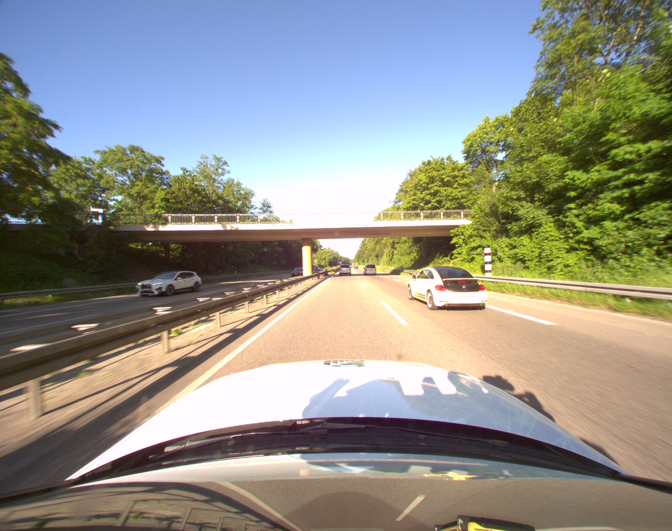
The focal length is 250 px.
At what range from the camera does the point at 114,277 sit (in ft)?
73.7

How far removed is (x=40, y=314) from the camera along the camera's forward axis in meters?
11.0

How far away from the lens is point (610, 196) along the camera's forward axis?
35.0ft

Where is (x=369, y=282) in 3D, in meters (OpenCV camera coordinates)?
(2.51, 1.60, 21.69)

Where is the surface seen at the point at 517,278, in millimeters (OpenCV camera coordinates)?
(8632, 683, 12278)

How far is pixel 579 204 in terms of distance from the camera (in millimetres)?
12459

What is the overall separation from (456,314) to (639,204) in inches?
388

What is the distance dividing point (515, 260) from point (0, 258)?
110ft

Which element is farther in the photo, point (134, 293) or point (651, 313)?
point (134, 293)

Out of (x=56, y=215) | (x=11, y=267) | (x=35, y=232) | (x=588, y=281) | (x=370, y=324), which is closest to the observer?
(x=370, y=324)

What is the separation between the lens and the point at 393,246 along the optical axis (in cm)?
6152

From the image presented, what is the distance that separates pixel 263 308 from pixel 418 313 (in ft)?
18.3

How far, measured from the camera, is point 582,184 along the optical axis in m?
11.6

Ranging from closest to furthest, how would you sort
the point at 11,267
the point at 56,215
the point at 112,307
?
the point at 112,307 → the point at 11,267 → the point at 56,215

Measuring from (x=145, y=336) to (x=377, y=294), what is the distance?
1061 centimetres

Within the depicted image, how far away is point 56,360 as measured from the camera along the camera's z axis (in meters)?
2.67

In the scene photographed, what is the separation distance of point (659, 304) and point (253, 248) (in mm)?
55857

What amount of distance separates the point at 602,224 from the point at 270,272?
51.9m

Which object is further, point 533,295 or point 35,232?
point 35,232

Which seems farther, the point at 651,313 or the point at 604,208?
the point at 604,208

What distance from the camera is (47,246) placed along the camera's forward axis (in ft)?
59.2

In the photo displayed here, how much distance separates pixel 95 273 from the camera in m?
21.3

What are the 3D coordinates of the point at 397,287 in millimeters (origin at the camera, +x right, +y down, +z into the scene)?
(3763, 1560, 16737)
